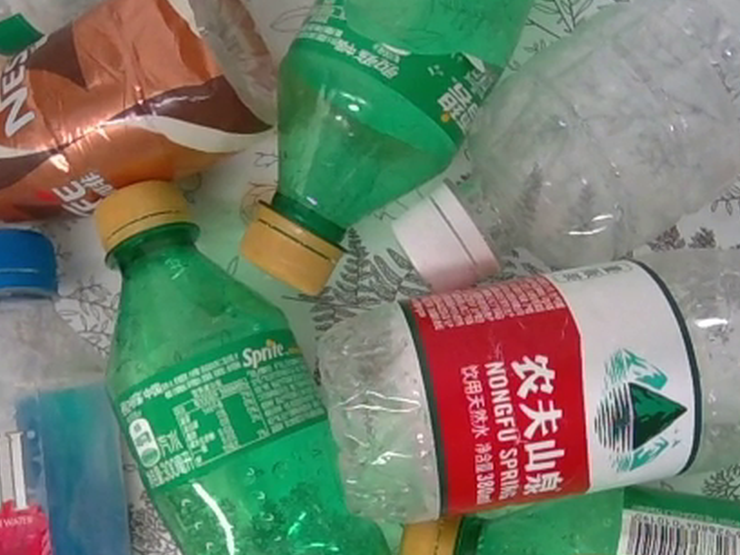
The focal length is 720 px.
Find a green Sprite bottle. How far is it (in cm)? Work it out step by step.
Position in the image: (407, 40)
Endpoints: (308, 16), (474, 114)
Size in pixels = √((474 − 308)² + (114 − 16)²) = 193 px
Real size ≈ 5.6 cm
Distance = focal length × real size / size in pixels = 720 × 5.6 / 193 = 20.9 cm
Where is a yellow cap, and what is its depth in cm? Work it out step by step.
Position in the image: (285, 249)
Endpoints: (249, 229), (329, 275)
Size in pixels = √((329 − 249)² + (275 − 229)²) = 92 px
Real size ≈ 2.8 cm
Distance = focal length × real size / size in pixels = 720 × 2.8 / 92 = 21.9 cm
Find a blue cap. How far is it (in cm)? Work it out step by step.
Position in the image: (15, 258)
Endpoints: (8, 229), (10, 289)
Size in pixels = √((10 − 8)² + (289 − 229)²) = 60 px
Real size ≈ 2.1 cm
Distance = focal length × real size / size in pixels = 720 × 2.1 / 60 = 25.2 cm
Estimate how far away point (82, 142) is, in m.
0.219
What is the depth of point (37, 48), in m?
0.223
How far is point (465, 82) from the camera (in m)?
0.203
